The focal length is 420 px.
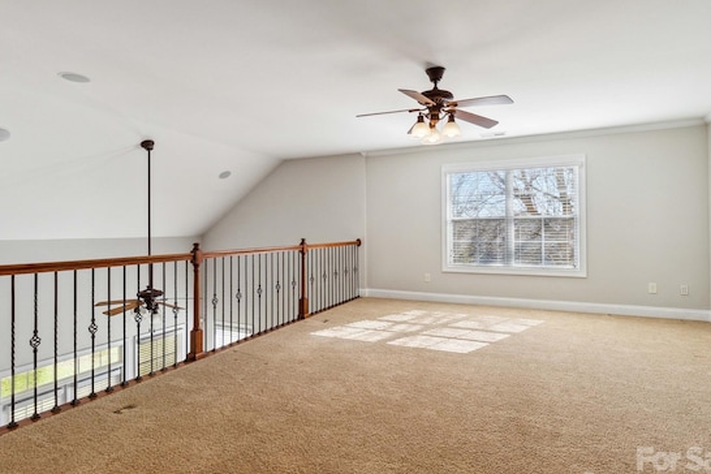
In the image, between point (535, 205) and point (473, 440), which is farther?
point (535, 205)

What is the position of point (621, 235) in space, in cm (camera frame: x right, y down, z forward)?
(334, -2, 533)

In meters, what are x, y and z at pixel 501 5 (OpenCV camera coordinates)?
(0.84, -1.32, 2.46)

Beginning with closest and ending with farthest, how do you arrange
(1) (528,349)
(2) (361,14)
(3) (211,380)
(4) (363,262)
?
(2) (361,14)
(3) (211,380)
(1) (528,349)
(4) (363,262)

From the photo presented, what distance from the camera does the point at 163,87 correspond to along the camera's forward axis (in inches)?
151

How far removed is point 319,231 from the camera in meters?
7.24

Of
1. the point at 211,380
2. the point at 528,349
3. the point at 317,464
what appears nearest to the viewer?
the point at 317,464

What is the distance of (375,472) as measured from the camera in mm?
1955

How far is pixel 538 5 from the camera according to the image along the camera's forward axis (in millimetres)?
2459

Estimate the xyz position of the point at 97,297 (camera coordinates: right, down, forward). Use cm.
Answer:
(-411, 97, 671)

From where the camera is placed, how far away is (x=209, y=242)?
27.5 feet

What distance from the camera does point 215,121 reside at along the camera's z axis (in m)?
4.96

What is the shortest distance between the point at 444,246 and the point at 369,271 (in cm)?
130

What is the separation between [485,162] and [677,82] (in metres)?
2.52

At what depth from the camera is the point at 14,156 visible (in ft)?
14.7

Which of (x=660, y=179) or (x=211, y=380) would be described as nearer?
(x=211, y=380)

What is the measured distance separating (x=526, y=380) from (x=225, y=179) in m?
5.57

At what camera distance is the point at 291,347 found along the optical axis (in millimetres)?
4040

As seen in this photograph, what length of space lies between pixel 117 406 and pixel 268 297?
206 inches

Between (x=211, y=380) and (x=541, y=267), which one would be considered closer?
(x=211, y=380)

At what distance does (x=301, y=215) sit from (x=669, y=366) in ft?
17.9

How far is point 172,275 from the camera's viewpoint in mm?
7874

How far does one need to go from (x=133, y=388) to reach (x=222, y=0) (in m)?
2.62
